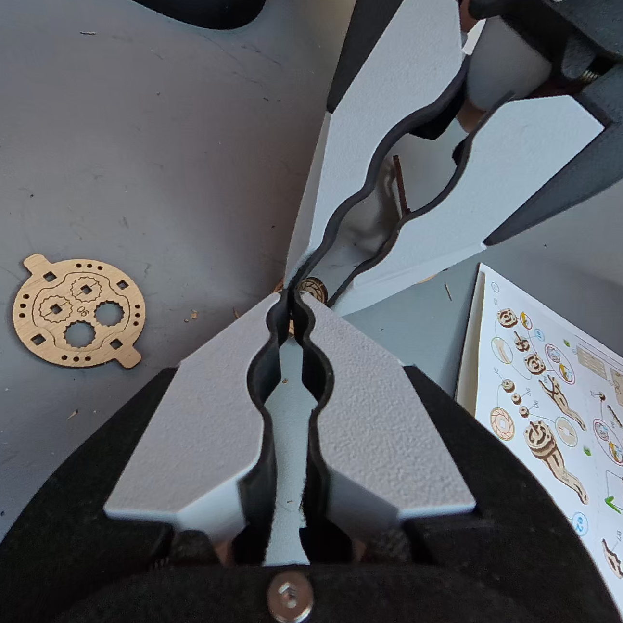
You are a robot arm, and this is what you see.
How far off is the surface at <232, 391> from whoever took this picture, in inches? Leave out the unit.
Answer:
3.4
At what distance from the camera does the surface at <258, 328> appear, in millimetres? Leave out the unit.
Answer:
109
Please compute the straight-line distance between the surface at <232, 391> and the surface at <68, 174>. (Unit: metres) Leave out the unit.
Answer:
0.125
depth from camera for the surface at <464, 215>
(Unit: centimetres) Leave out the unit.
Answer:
12.4
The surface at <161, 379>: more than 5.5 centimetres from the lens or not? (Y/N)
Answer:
Y
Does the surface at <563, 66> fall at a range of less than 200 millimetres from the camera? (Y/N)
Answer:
Y
